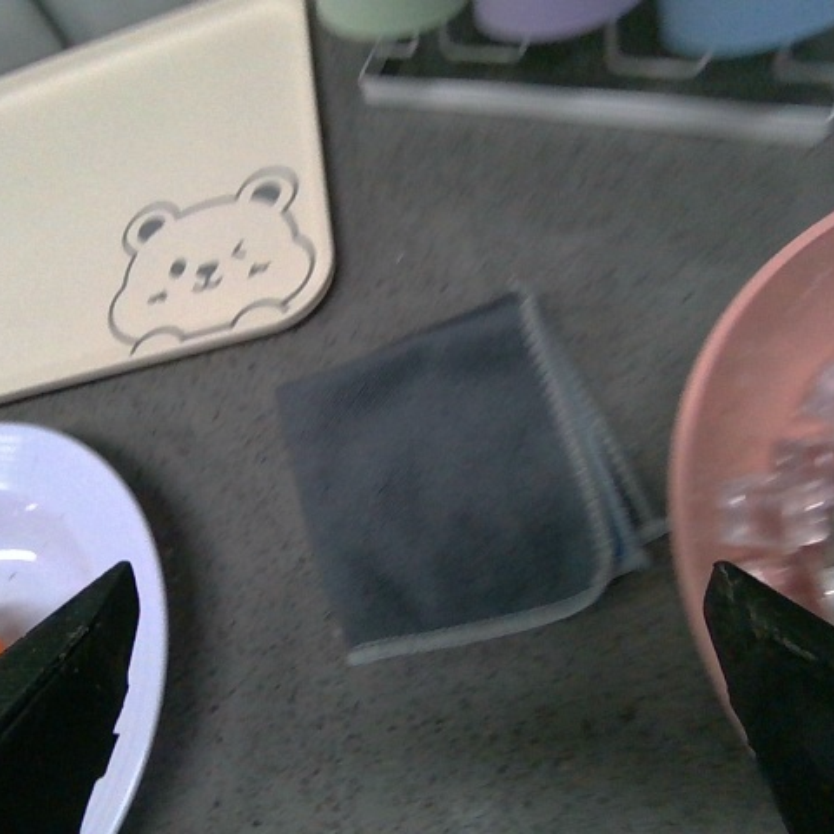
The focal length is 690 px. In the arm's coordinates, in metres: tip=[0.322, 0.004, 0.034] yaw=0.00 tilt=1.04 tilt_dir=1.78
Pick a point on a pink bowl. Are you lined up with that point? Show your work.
Pink bowl: at (824, 303)
Going straight down, the gripper lands at: (530, 700)
Error right in the picture ≈ 0.097 m
Error up in the picture ≈ 0.091 m
Picture right, in the arm's axes = (cos(yaw), sin(yaw)) = (cos(0.00), sin(0.00)) = (1.000, 0.000)
Picture up, in the arm's axes = (-sin(yaw), cos(yaw)) = (0.000, 1.000)
Move = error right × picture right + error up × picture up = 0.097 × (1.000, 0.000) + 0.091 × (0.000, 1.000) = (0.097, 0.091) m
Goal = tip + move = (0.322, 0.004) + (0.097, 0.091) = (0.419, 0.095) m
Length of the move = √(0.097² + 0.091²) = 0.133 m
Lined up (within 0.02 m)? 0.133 ≥ 0.02, so no
